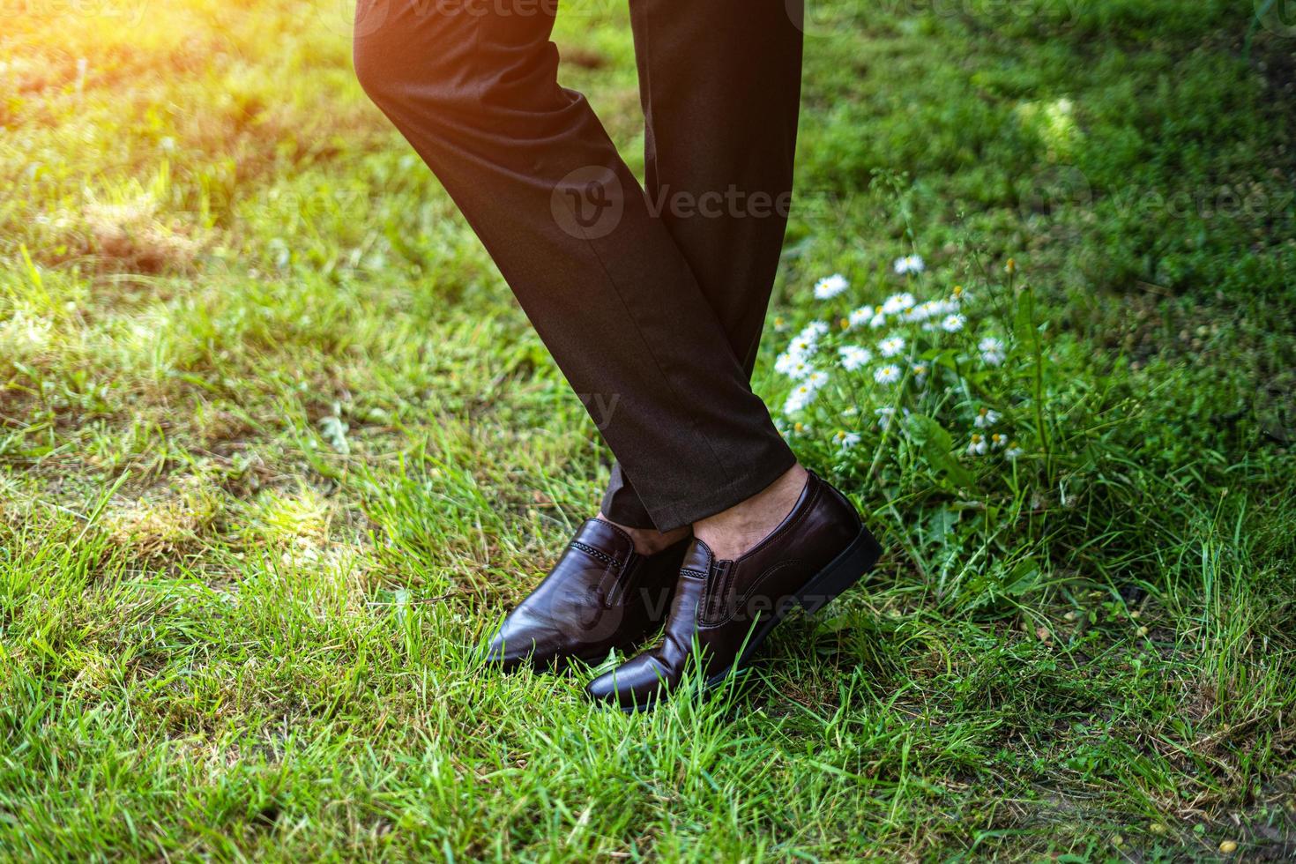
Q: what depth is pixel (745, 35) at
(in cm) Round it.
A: 104 centimetres.
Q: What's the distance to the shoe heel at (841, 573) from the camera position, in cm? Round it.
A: 115 centimetres.
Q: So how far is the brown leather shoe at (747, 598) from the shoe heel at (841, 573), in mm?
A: About 87 millimetres, straight-line.
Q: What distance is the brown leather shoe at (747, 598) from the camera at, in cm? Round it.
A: About 112 centimetres from the camera.
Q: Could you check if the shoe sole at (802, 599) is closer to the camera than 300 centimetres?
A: yep
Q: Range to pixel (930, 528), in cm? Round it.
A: About 131 centimetres.
